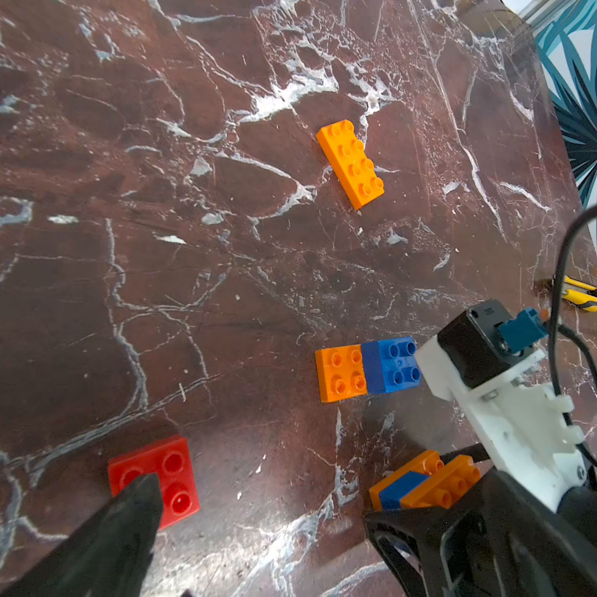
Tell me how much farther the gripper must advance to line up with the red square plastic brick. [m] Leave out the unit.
0.039
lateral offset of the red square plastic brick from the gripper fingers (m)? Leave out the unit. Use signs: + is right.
-0.068
